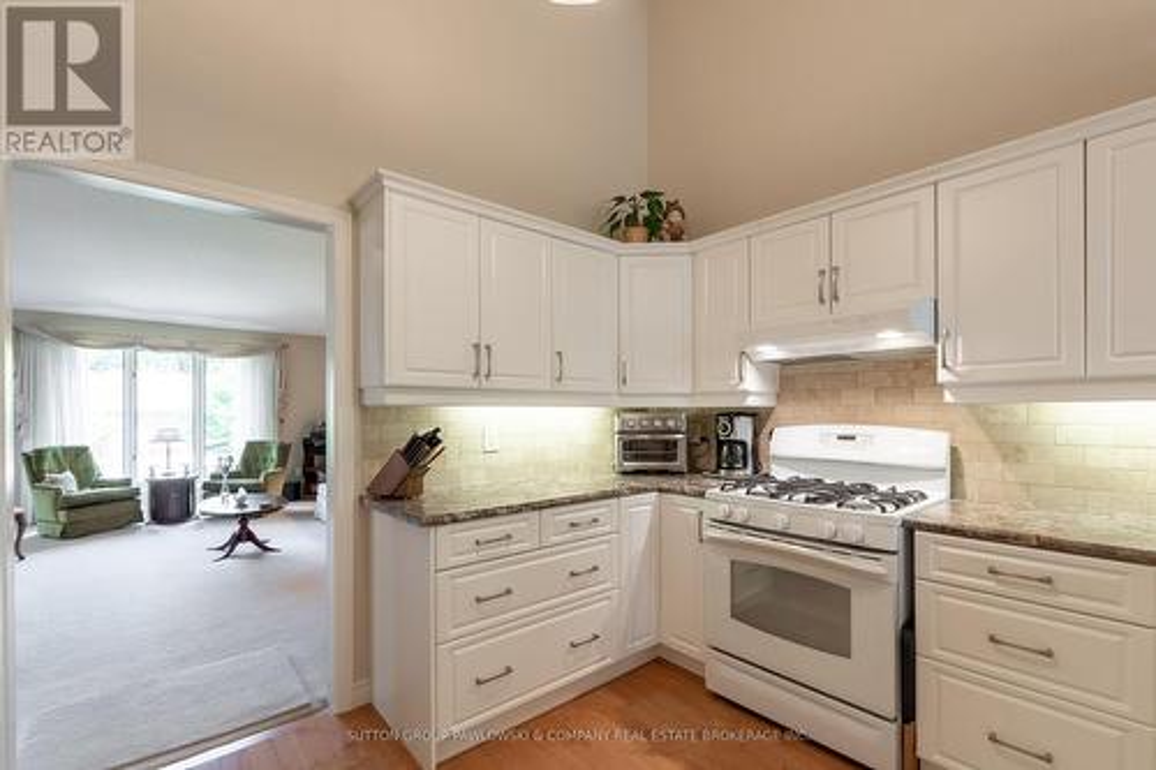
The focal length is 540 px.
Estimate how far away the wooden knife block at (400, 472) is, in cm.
234.8
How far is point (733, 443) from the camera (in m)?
3.020
